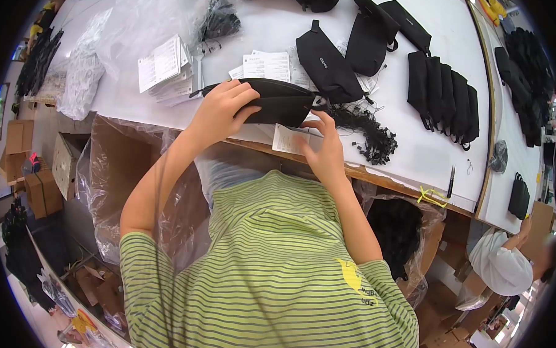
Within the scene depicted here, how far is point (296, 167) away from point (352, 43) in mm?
344

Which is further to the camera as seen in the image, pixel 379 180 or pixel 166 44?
pixel 379 180

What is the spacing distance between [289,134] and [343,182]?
138mm

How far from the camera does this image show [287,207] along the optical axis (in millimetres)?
345

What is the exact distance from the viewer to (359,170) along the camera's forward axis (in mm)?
410

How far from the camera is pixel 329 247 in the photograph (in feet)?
1.036

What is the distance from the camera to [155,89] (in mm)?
302

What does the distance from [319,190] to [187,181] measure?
54.2 centimetres

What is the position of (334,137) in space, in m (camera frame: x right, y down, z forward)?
(0.097, -0.063, 0.313)

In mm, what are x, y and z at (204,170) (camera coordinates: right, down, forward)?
(-197, -9, 483)

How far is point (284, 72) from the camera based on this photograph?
0.365 m

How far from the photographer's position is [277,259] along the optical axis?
0.823ft

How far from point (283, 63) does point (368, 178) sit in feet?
1.071

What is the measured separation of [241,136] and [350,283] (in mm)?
344

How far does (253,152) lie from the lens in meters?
0.526

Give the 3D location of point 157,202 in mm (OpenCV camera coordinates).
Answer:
(-218, 52, 290)

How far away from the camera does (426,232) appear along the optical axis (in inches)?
29.46

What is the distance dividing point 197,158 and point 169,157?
248 mm

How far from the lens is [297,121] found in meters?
0.341

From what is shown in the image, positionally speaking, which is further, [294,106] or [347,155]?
[347,155]

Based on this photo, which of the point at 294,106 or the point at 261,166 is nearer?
the point at 294,106
